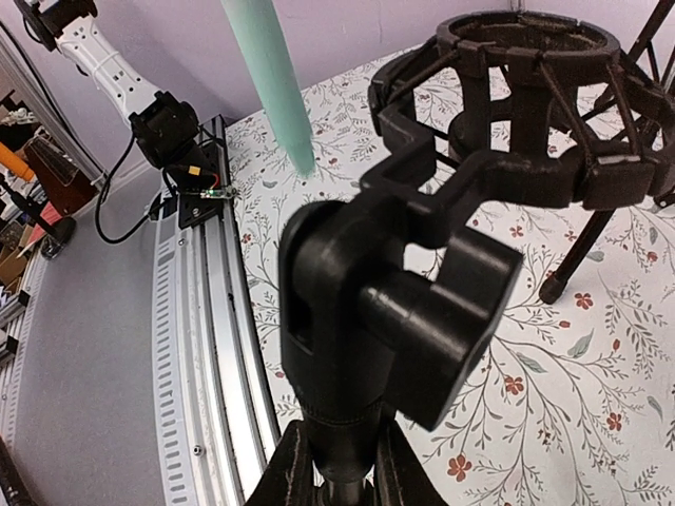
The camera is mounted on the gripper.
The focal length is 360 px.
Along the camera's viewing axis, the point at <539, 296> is 26.1cm out.
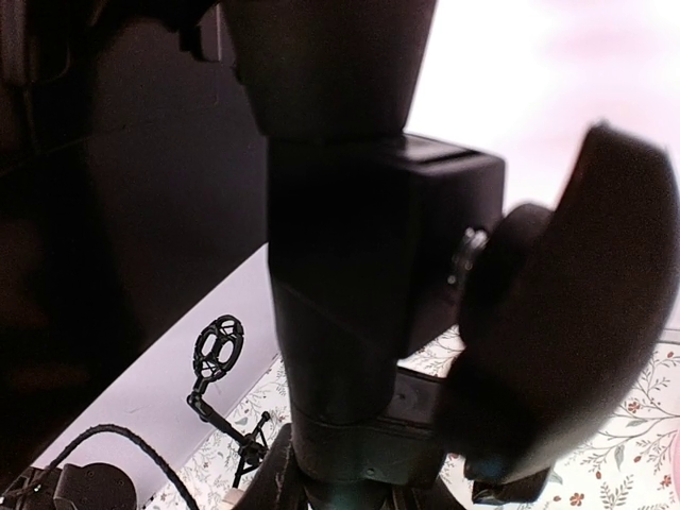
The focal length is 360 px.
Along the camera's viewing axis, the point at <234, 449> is 57.6cm out.
